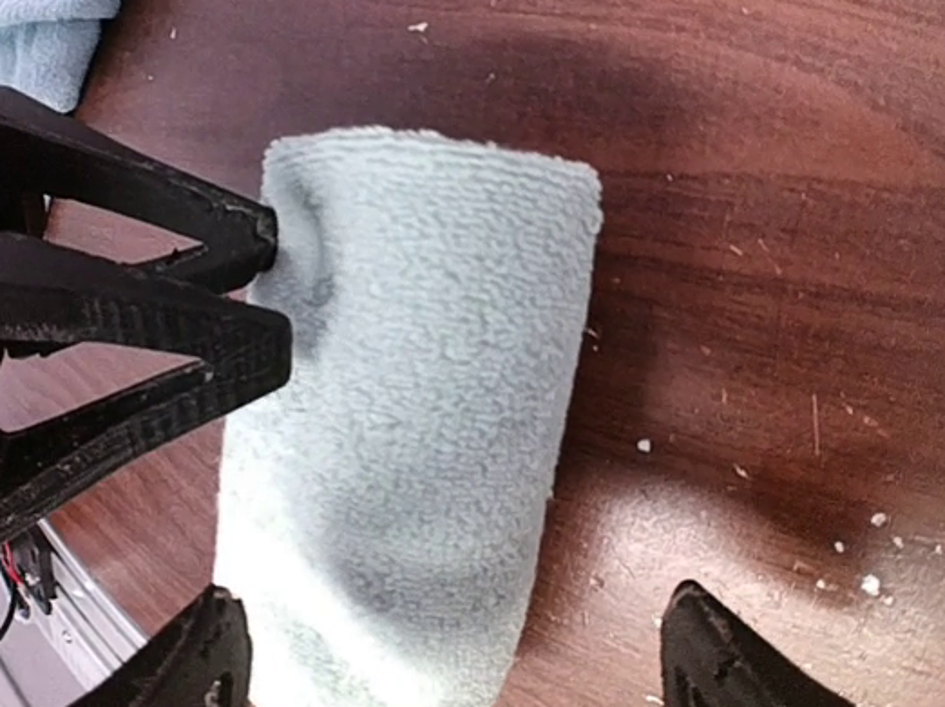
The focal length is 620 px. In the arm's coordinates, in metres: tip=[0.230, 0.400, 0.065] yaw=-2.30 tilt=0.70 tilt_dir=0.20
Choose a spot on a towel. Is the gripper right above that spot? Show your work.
Towel: at (386, 487)
Going straight down, the gripper lands at: (518, 570)
Offset right in the image ≈ -0.022 m
Offset up in the image ≈ 0.018 m
Image right, in the arm's axes = (cos(yaw), sin(yaw)) = (cos(-2.30), sin(-2.30)) = (-0.666, -0.746)
Image up, in the arm's axes = (-sin(yaw), cos(yaw)) = (0.746, -0.666)
Move = offset right × image right + offset up × image up = -0.022 × (-0.666, -0.746) + 0.018 × (0.746, -0.666) = (0.028, 0.004) m
Target = tip + move = (0.230, 0.400) + (0.028, 0.004) = (0.258, 0.404) m
Distance to move = √(0.028² + 0.004²) = 0.028 m
Lined up (within 0.02 m)? 0.028 ≥ 0.02, so no
